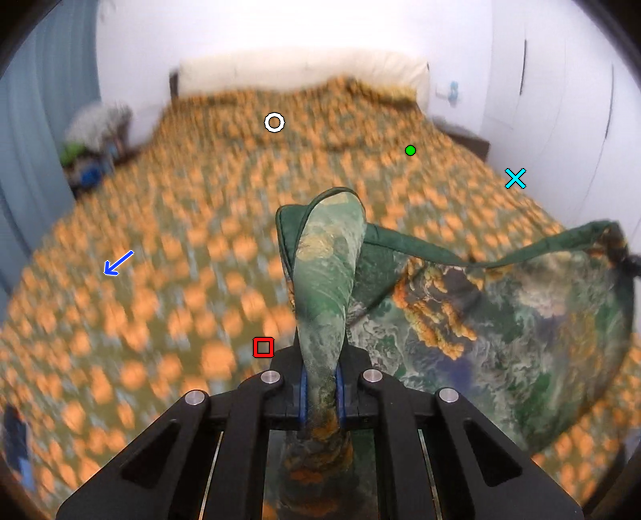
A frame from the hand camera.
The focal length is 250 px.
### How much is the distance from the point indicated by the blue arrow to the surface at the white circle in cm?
about 93.9 centimeters

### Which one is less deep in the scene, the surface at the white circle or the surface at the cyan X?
the surface at the white circle

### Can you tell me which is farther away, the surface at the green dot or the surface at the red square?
the surface at the green dot

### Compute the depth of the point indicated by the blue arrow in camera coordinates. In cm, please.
about 37.2 centimeters

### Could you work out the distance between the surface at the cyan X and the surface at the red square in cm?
about 193.9 centimeters

